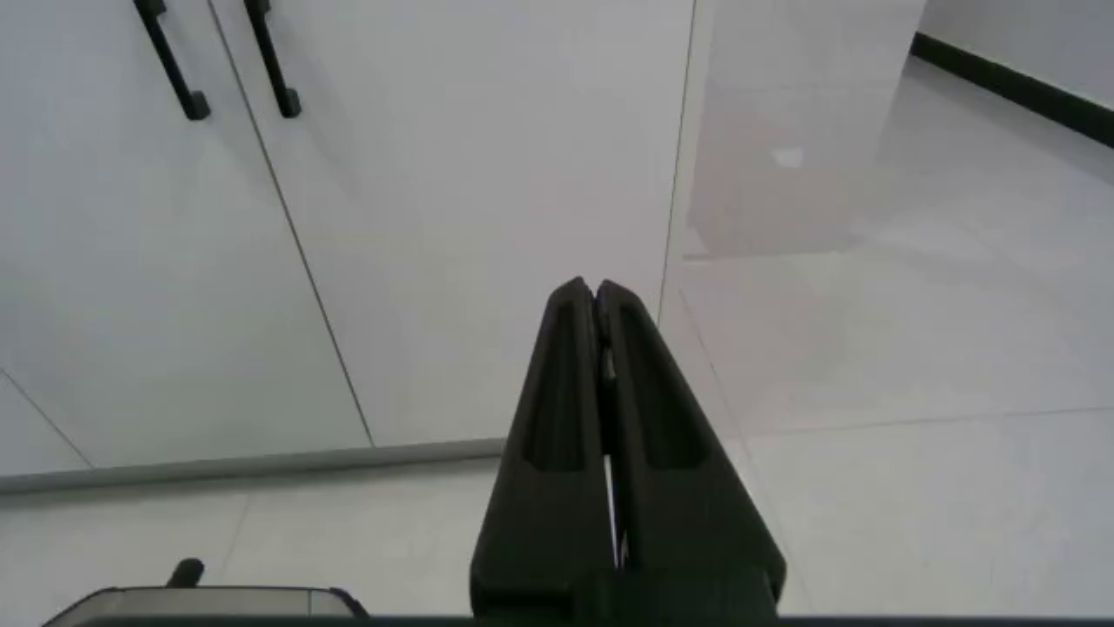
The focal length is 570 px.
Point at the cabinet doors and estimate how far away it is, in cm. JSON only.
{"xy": [436, 209], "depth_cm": 56.7}
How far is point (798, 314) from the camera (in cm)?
108.6
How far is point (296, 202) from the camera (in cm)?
55.2
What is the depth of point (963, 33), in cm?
180.4
